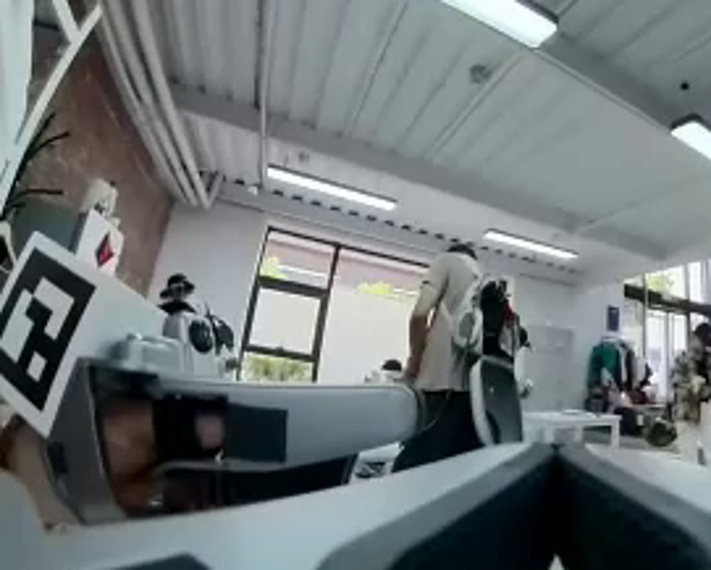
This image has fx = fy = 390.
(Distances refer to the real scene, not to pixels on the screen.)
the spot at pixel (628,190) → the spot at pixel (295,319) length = 4.5 meters
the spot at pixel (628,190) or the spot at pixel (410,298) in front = the spot at pixel (628,190)
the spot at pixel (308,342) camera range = 5.7 meters
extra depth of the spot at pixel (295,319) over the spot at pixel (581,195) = 2.3 meters
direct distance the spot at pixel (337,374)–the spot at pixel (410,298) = 1.5 meters
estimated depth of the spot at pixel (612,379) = 5.2 meters
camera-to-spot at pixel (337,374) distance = 5.7 meters
